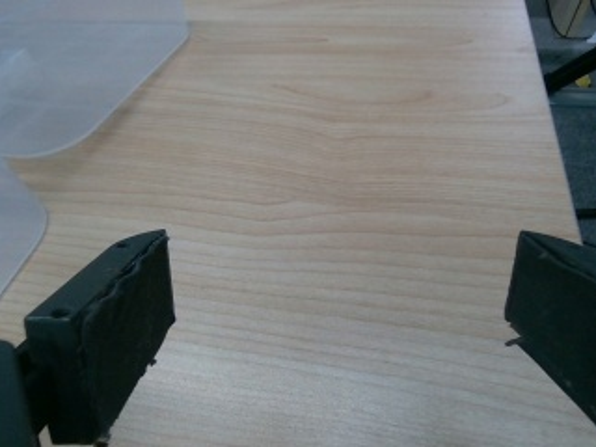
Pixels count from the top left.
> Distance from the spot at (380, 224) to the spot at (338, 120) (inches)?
That's roughly 3.1 inches.
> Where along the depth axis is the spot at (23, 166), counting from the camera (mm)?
Depth: 239 millimeters.
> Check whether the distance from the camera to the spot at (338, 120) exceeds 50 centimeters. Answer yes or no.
No
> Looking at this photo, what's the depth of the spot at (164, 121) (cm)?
It's 25.1 centimeters away.
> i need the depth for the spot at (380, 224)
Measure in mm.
188 millimeters or so.
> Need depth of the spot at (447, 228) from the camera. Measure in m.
Around 0.183 meters.
